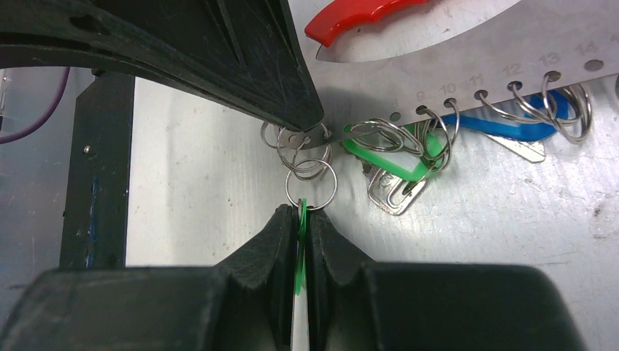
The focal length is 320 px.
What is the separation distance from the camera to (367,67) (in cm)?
15.5

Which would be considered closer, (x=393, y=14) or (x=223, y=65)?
(x=223, y=65)

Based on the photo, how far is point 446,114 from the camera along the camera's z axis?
0.402 ft

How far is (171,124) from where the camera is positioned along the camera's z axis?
0.834 feet

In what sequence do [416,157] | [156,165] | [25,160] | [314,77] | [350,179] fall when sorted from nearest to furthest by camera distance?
[416,157], [350,179], [314,77], [156,165], [25,160]

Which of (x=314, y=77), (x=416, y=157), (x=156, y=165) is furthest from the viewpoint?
(x=156, y=165)

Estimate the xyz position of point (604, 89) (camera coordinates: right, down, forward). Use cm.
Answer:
(9.8, -2.8, 10.3)

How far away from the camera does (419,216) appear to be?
0.13 metres

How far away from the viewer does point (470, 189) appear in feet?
0.40

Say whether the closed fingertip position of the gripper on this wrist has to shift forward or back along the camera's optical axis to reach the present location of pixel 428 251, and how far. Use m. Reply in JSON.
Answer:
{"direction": "back", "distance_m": 0.023}

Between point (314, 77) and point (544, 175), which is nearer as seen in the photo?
point (544, 175)

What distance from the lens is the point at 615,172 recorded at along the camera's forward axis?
0.10m

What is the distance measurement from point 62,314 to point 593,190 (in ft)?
0.44

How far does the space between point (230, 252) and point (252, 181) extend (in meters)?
0.04

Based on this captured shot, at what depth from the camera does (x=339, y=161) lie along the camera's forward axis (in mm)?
157

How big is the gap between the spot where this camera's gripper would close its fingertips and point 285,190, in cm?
2.6

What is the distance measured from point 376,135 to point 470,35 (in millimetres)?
55

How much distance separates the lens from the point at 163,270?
0.03 meters

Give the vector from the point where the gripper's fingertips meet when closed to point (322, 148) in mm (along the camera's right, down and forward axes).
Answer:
(11, -32, 13)

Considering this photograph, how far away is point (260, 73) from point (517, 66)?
91mm

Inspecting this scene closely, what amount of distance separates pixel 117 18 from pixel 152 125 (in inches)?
8.10

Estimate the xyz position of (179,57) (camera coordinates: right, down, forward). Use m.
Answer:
(-0.039, -0.036, 0.096)

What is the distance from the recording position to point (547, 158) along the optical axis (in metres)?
0.11

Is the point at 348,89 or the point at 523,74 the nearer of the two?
the point at 523,74

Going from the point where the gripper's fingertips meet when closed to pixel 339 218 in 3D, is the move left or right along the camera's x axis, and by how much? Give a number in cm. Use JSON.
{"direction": "right", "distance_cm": 1.9}

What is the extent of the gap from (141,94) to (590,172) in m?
0.32

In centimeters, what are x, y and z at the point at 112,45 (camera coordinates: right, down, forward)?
(-5.9, -3.9, 9.5)
